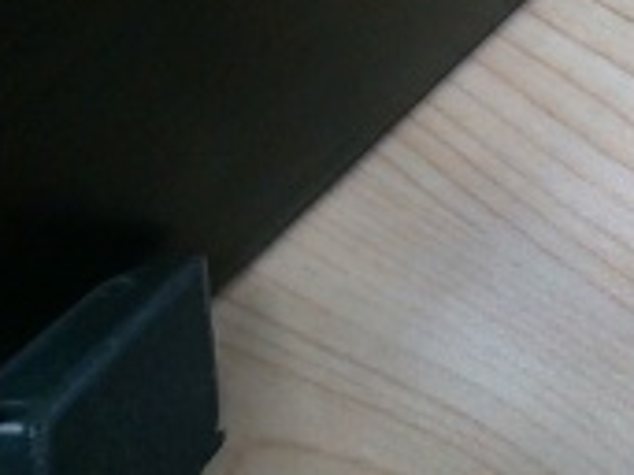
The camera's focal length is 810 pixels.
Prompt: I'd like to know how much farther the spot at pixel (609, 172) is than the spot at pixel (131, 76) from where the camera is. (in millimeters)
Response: Approximately 34mm

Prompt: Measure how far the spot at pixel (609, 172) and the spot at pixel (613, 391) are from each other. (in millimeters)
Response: Approximately 34mm

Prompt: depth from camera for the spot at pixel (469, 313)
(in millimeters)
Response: Approximately 106mm

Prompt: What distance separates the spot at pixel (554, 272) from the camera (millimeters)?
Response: Approximately 107mm

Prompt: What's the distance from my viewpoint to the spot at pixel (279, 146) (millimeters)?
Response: Approximately 104mm

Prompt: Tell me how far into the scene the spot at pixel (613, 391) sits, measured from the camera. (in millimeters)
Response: Approximately 97mm

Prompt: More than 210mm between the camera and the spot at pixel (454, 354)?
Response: No

